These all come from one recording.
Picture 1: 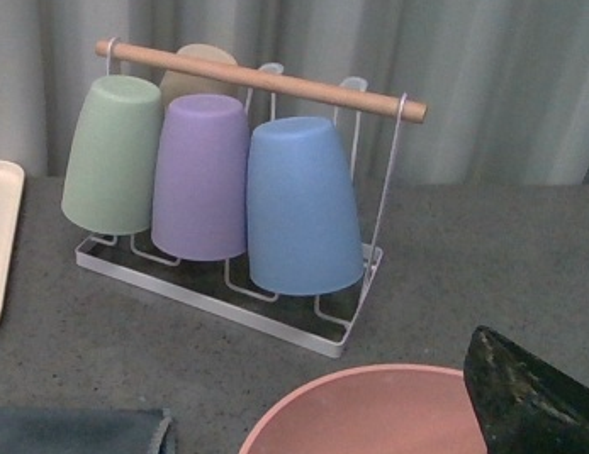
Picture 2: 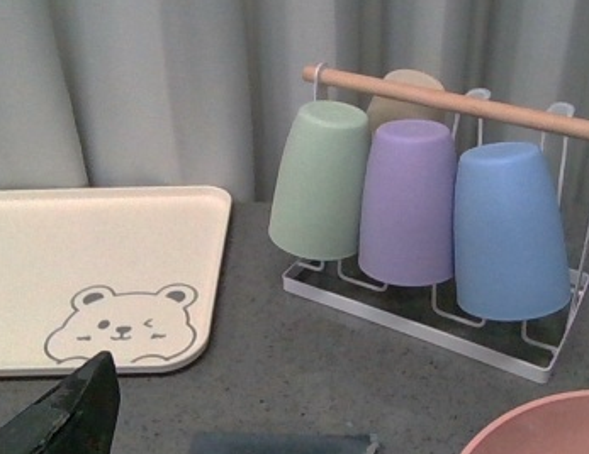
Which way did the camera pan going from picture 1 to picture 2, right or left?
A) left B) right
A
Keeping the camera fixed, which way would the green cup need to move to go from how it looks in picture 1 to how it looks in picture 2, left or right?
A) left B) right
B
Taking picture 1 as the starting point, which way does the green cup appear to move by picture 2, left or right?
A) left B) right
B
